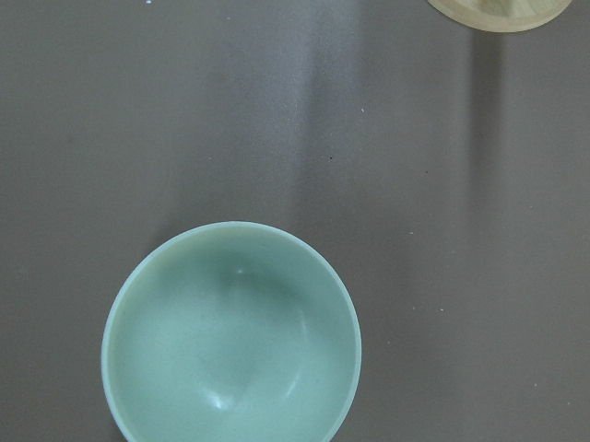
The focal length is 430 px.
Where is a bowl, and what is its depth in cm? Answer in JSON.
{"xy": [232, 338], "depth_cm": 27.4}
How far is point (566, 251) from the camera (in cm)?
29.9
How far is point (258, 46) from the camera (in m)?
0.32
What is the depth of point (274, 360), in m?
0.27
